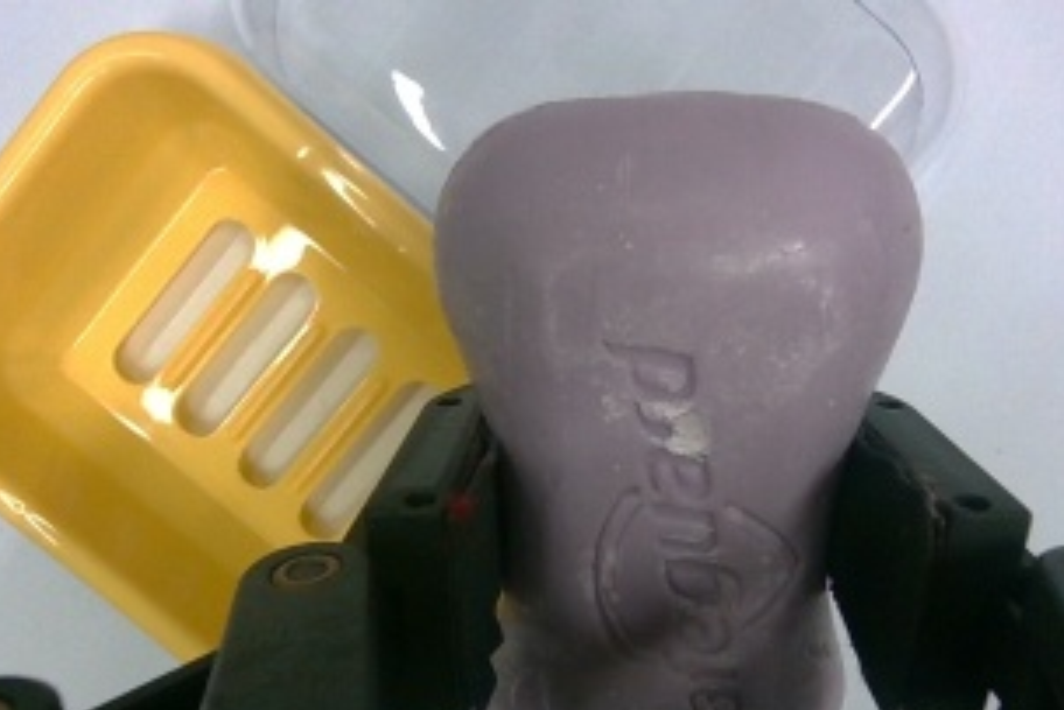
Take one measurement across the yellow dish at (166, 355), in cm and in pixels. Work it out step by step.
True span ~ 9.2 cm
Opposite edges: (21, 530), (331, 142)
Apparent span = sqrt((331 - 21)**2 + (530 - 142)**2) = 497 px
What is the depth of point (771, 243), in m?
0.07
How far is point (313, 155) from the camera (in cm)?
13.7
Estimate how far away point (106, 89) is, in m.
0.13
